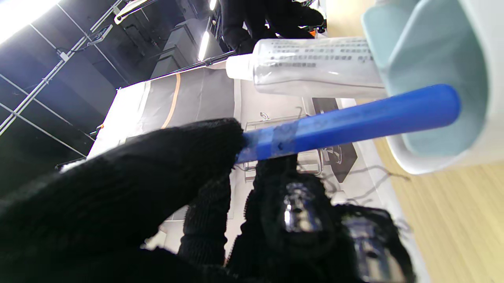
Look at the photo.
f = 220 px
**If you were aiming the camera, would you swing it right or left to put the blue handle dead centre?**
right

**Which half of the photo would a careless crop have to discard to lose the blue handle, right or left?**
right

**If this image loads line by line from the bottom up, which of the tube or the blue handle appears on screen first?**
the blue handle

